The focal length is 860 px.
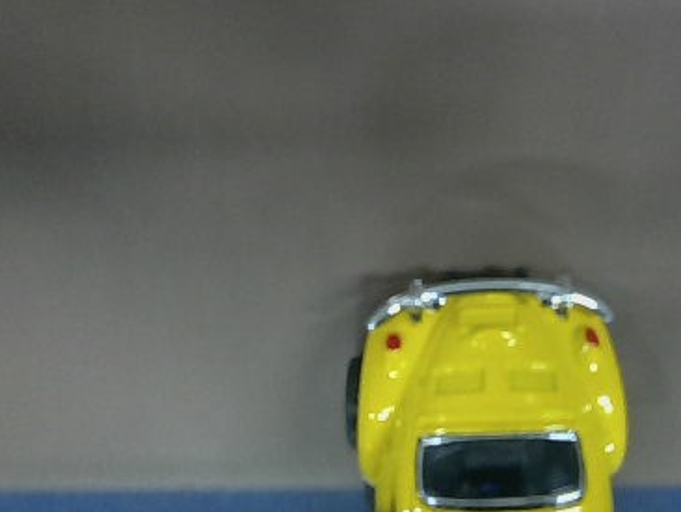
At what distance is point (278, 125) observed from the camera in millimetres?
149

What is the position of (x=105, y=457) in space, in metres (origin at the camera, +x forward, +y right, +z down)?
(0.180, -0.048, 0.041)

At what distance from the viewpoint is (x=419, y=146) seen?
0.486 feet

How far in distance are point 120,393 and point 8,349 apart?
0.022 meters

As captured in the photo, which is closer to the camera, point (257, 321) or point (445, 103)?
point (445, 103)

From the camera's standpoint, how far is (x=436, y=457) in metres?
0.138

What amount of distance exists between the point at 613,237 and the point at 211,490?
9.7cm

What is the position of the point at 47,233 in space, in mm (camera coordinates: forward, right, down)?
(162, -53, -4)

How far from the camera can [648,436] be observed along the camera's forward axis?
16.6 cm

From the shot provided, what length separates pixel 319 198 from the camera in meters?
0.154

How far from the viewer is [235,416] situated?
17.4cm

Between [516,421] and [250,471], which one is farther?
[250,471]

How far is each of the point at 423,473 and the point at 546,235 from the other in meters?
0.048

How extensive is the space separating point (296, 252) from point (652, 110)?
67 mm

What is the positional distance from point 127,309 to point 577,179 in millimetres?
87

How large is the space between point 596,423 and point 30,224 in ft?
0.348

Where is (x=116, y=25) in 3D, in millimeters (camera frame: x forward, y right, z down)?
(146, -36, -38)

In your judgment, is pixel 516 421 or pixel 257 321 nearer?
pixel 516 421

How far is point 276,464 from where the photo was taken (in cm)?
17.7

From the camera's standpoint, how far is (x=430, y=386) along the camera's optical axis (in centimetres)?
14.3

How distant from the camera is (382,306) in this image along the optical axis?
0.153 meters
